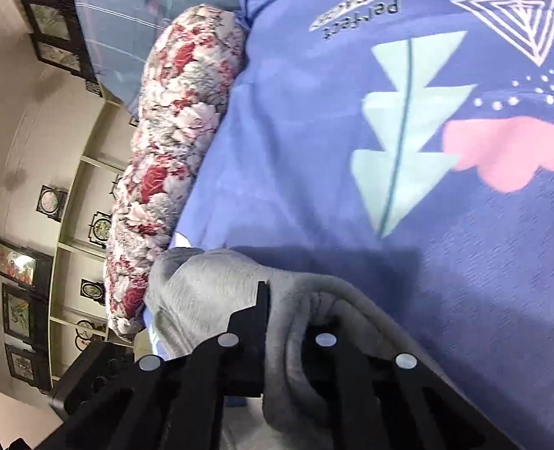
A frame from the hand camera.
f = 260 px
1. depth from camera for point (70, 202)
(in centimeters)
Looks like 176.7 cm.
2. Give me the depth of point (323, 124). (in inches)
It's 9.0 in away.
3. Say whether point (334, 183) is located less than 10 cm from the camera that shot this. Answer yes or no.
No.
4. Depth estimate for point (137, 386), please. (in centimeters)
It's 5.6 cm away.
